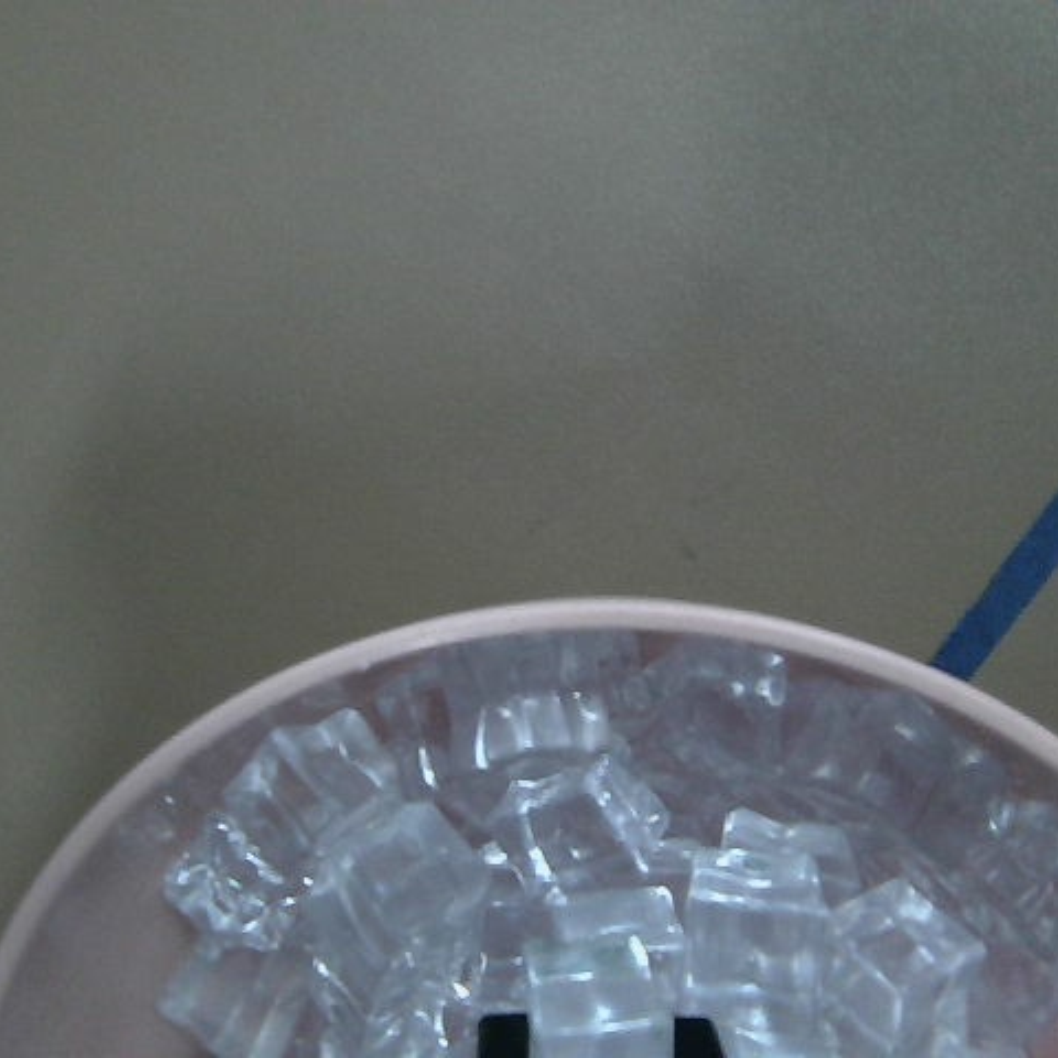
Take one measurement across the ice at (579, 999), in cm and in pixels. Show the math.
True size ~ 2.2 cm
Opposite edges: (529, 1002), (659, 996)
Size in pixels = sqrt((659 - 529)**2 + (1002 - 996)**2) = 130 px
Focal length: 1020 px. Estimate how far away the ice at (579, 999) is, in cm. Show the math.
Depth = focal length * true size / size in pixels = 1020 * 2.2 / 130 = 17.3 cm
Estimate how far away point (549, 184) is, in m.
0.218
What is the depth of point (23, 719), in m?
0.246
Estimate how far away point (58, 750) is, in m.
0.247
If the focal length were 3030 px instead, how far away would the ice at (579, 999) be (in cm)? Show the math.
Depth = focal length * true size / size in pixels = 3030 * 2.2 / 130 = 51.3 cm
